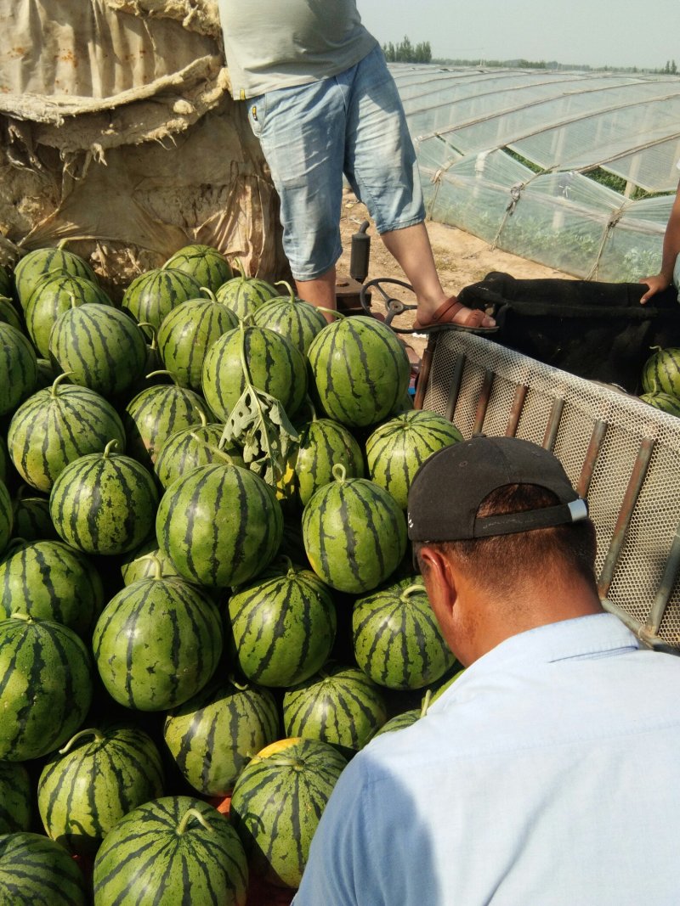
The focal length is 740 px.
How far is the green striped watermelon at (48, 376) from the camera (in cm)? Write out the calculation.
Edges: (38, 358), (38, 390)
Actual span: about 14.5 cm
Span in the image = 390 - 358 = 32 px
Distance from the camera = focal length * actual span / span in the image = 740 * 14.5 / 32 = 335.3 cm
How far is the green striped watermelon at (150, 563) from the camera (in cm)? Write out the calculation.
Edges: (124, 583), (168, 557)
Actual span: about 18.5 cm
Span in the image = sqrt((168 - 124)^2 + (583 - 557)^2) = 51 px
Distance from the camera = focal length * actual span / span in the image = 740 * 18.5 / 51 = 268.4 cm
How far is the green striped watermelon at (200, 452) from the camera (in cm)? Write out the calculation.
Edges: (154, 472), (233, 443)
Actual span: about 32.6 cm
Span in the image = sqrt((233 - 154)^2 + (472 - 443)^2) = 84 px
Distance from the camera = focal length * actual span / span in the image = 740 * 32.6 / 84 = 287.2 cm
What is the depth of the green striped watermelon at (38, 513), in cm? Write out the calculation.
Edges: (27, 486), (27, 541)
Actual span: about 21.1 cm
Span in the image = 541 - 486 = 55 px
Distance from the camera = focal length * actual span / span in the image = 740 * 21.1 / 55 = 283.9 cm
